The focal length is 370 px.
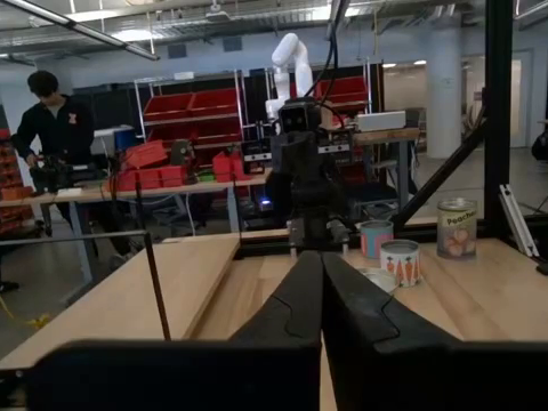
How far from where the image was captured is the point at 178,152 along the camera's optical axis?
2.73 meters

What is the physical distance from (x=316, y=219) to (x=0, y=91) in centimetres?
520.7

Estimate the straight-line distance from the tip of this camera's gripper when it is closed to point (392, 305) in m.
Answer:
0.04

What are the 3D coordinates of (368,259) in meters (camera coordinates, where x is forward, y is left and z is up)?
(0.699, -0.181, -0.104)

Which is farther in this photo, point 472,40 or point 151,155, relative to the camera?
point 472,40

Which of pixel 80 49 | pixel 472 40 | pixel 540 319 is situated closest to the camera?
pixel 540 319

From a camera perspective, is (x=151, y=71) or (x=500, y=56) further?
(x=151, y=71)

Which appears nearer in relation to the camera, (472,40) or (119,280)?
(119,280)

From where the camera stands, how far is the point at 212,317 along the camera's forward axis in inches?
21.30

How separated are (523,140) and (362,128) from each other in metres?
2.83

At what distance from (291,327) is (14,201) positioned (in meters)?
3.28

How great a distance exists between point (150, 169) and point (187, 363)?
2.70 m

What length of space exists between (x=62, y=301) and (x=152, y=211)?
964 mm

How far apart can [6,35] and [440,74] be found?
4.97 metres

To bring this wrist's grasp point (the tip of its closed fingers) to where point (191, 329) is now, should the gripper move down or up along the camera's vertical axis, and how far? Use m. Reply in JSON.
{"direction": "down", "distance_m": 0.131}

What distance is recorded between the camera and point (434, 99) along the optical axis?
4.16 m

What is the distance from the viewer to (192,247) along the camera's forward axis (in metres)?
0.75

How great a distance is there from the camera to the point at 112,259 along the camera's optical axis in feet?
10.55

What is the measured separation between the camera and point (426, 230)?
0.79m

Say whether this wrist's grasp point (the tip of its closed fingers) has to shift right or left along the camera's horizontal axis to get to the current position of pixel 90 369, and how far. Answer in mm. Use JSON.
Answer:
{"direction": "left", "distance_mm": 33}

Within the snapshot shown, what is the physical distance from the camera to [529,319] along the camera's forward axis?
0.45 metres

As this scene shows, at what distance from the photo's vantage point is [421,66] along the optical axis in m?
4.20

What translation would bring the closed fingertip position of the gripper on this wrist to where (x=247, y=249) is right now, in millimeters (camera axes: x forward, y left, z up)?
(694, 72, -75)

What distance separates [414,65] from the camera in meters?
4.20

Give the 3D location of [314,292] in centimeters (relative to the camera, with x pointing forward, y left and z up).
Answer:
(7.7, -0.9, -1.8)

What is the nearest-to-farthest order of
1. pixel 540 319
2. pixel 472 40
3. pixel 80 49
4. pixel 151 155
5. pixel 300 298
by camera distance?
pixel 300 298 → pixel 540 319 → pixel 151 155 → pixel 472 40 → pixel 80 49

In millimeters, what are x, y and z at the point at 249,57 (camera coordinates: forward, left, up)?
(4422, 286, 1758)
